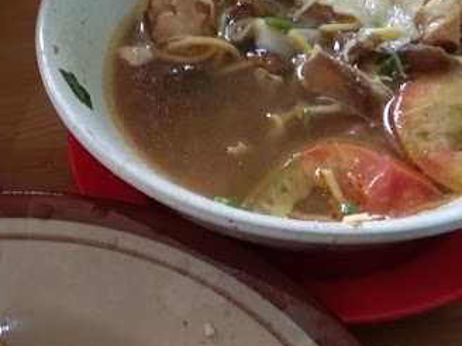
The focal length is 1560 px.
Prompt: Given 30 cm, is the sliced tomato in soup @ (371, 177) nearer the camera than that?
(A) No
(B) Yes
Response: (A) No

